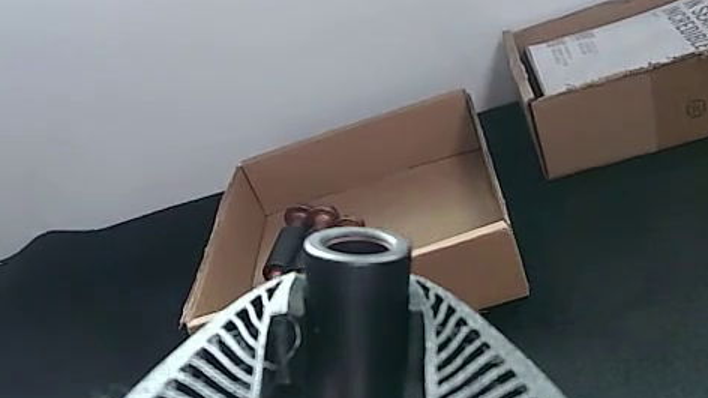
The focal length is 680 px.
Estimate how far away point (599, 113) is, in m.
0.356
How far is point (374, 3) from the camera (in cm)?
44.3
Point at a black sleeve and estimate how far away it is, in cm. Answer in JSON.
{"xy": [351, 334], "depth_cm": 11.6}
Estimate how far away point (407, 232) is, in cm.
38.0
